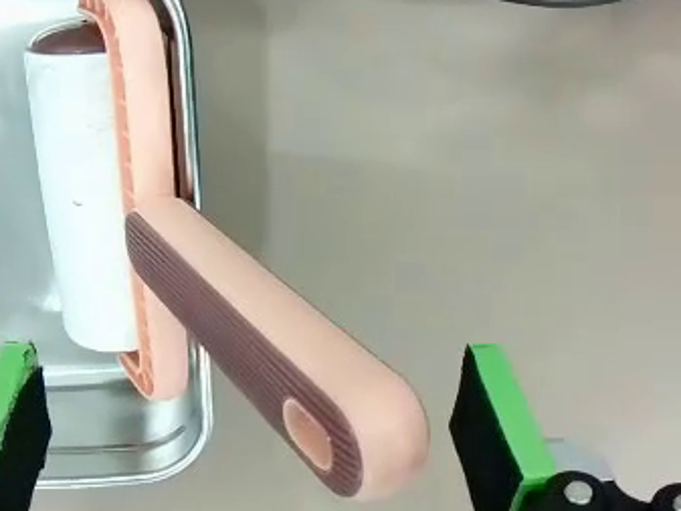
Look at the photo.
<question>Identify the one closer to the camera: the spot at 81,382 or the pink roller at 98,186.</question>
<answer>the pink roller at 98,186</answer>
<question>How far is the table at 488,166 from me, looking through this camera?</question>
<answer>28.1 cm</answer>
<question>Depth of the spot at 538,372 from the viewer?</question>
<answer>33.4 cm</answer>
